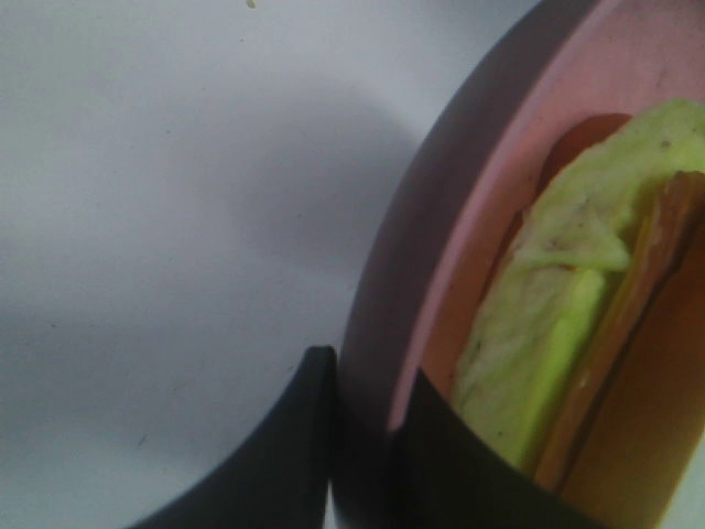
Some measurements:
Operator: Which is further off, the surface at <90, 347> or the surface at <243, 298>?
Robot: the surface at <243, 298>
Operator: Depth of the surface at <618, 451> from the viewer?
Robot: 114 millimetres
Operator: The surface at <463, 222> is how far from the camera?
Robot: 81 millimetres
